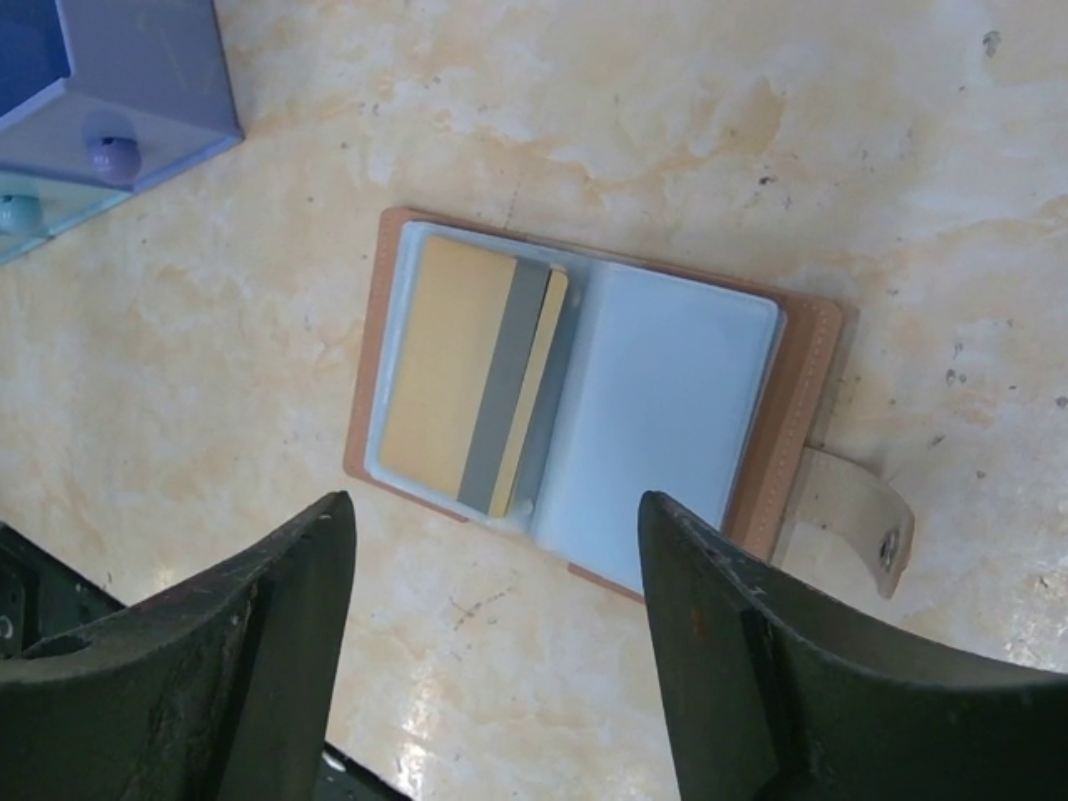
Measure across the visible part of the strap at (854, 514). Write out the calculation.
Real span ≈ 2.0 cm
Edges: (837, 535), (884, 481)
Span in pixels = sqrt((884 - 837)^2 + (535 - 481)^2) = 72 px
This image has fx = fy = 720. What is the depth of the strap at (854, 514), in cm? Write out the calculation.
Depth = focal length * real span / span in pixels = 720 * 2.0 / 72 = 20.0 cm
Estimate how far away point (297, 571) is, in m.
0.104
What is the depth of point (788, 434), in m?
0.206
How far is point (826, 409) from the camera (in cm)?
20.5
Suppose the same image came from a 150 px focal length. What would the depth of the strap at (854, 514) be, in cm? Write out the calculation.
Depth = focal length * real span / span in pixels = 150 * 2.0 / 72 = 4.2 cm
